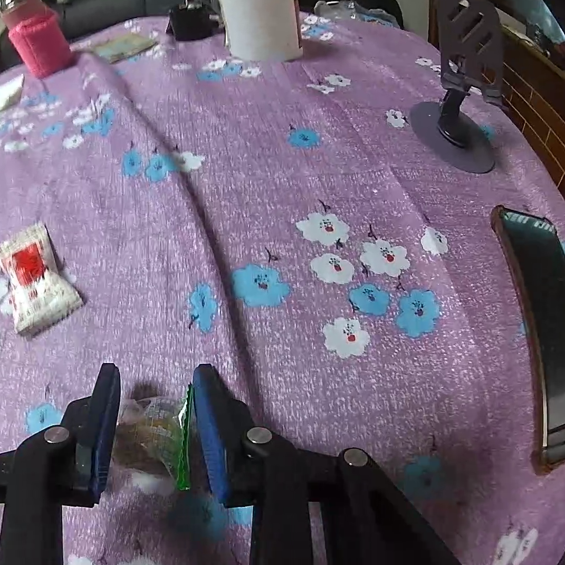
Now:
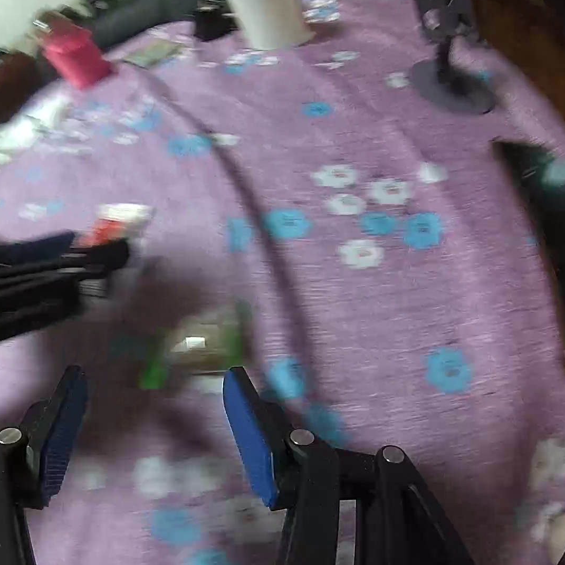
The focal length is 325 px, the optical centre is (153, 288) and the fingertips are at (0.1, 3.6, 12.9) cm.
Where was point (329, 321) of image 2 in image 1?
[302, 421]
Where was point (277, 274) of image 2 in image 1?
[241, 353]
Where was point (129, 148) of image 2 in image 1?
[72, 153]
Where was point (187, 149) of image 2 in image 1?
[142, 165]
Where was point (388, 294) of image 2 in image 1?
[373, 392]
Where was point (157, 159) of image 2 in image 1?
[103, 172]
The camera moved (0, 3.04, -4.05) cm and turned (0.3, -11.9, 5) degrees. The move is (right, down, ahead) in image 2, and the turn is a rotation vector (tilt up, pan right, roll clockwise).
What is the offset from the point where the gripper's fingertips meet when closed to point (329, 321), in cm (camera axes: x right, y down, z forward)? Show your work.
Match in image 1: (302, 421)
Lens distortion: too large to triangulate
Estimated depth: about 13.2 cm
Right of the camera: about 8.1 cm
Down from the camera: about 1.5 cm
From the fingertips = (right, down, depth) - fingertips = (8.1, 1.5, 13.2) - (0.1, 3.6, 12.9) = (8.0, -2.1, 0.3) cm
Between the fingers? no
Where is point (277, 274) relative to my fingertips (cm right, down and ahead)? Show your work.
Match in image 1: (241, 353)
Lens distortion: small
With the camera's turn undone = (241, 353) rotated by (-0.3, 11.9, -5) degrees = (325, 349)
Shift in y = 349 - 274 = 75 px
Pixels from centre = 349 - 288 = 61 px
Depth = (focal length * move down - pixels from centre * move ahead) / shift = (325 * 3.04 - 61 * (-4.05)) / 75 = (988 - (-247.05)) / 75 = 1235.05 / 75 = 16.5 cm
Right of the camera: about 6.6 cm
Down from the camera: about -0.8 cm
From the fingertips = (right, down, depth) - fingertips = (6.6, -0.8, 16.5) - (0.1, 3.6, 12.9) = (6.5, -4.4, 3.6) cm
Between the fingers? no
